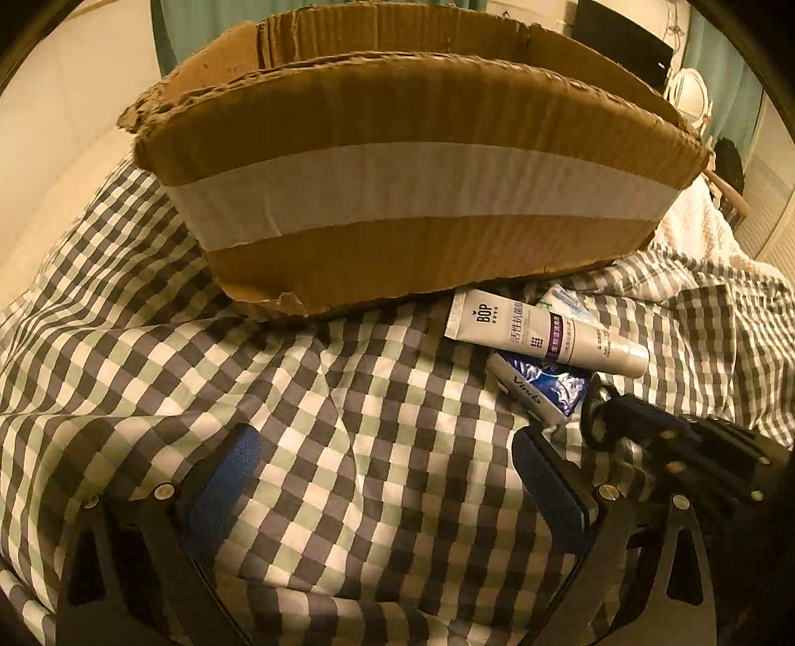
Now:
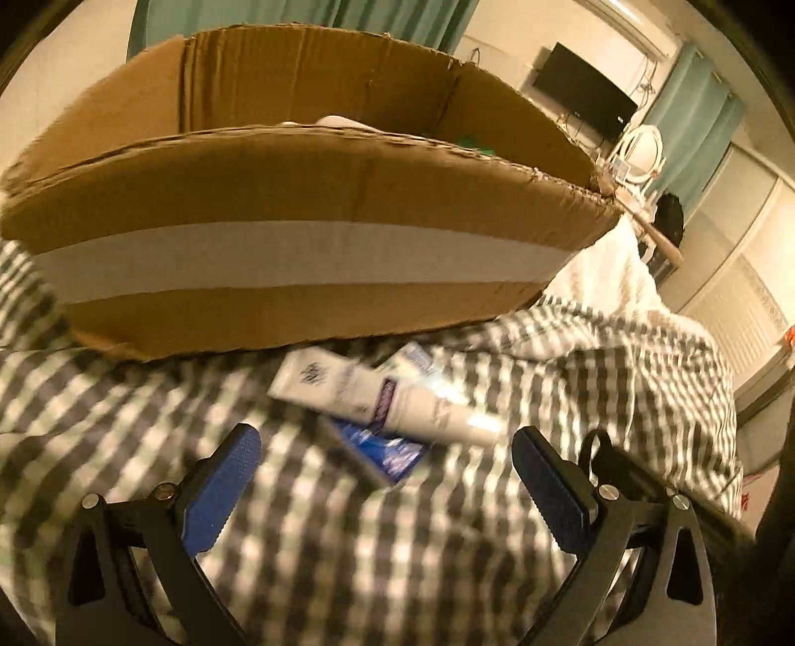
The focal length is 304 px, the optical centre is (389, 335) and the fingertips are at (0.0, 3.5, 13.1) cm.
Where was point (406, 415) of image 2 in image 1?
[577, 344]
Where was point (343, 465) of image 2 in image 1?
[514, 407]
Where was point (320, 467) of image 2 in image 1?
[494, 410]
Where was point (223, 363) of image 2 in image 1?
[380, 315]
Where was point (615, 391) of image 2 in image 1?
[720, 329]
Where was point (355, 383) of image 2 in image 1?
[527, 317]
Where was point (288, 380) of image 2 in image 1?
[463, 321]
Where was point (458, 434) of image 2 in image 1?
[618, 361]
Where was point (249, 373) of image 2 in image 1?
[409, 324]
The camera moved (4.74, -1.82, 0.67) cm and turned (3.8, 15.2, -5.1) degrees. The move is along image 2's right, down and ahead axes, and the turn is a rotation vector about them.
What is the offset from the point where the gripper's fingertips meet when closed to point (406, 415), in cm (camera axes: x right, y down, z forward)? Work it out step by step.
Match in image 1: (577, 344)
Lens distortion: too large to triangulate
Depth by eye ≈ 14.7 cm
Right of the camera ≈ 0.9 cm
Down from the camera ≈ 4.0 cm
From the fingertips = (right, down, depth) - fingertips = (0.9, 4.0, 14.7) - (0.0, 3.5, 13.1) = (0.9, 0.5, 1.6) cm
Would the fingertips close on that exact spot? maybe
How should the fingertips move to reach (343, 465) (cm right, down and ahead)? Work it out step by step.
Match in image 1: (514, 407)
Lens distortion: too large to triangulate
Depth by eye ≈ 15.3 cm
Right of the camera ≈ -2.5 cm
Down from the camera ≈ 7.1 cm
From the fingertips = (right, down, depth) - fingertips = (-2.5, 7.1, 15.3) - (0.0, 3.5, 13.1) = (-2.5, 3.6, 2.2) cm
Would the fingertips close on that exact spot? no
